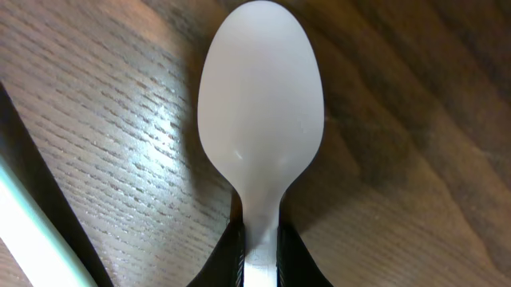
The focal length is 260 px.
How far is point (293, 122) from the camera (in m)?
0.073
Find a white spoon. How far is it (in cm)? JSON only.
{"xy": [261, 115], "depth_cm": 7.1}
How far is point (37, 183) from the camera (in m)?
0.085
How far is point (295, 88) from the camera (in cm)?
6.9
